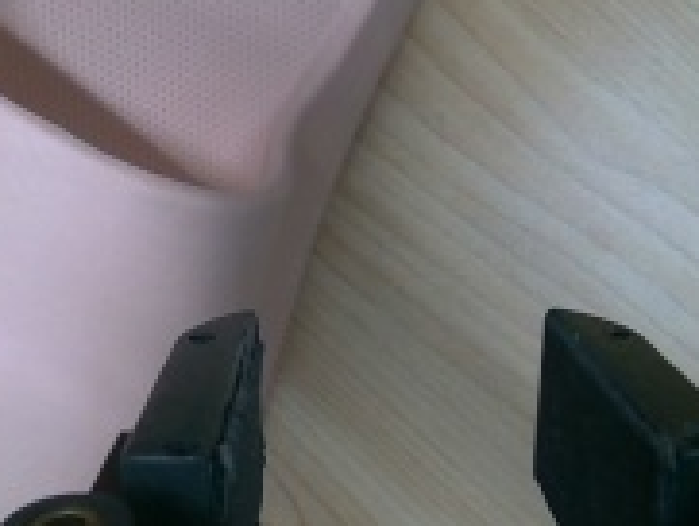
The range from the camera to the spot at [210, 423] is 3.0in.
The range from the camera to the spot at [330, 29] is 7.6in.
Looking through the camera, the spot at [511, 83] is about 8.8in away.
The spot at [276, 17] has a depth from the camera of 7.5in.
